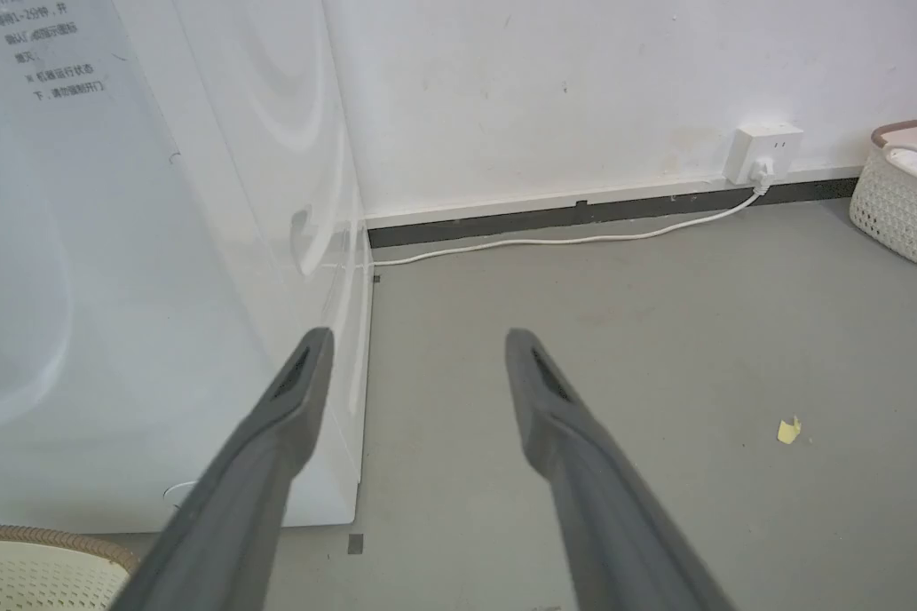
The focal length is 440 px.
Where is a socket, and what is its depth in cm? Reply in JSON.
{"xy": [762, 140], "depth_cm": 69.4}
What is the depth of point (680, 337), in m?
0.60
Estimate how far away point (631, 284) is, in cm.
68.8
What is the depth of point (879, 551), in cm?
39.0
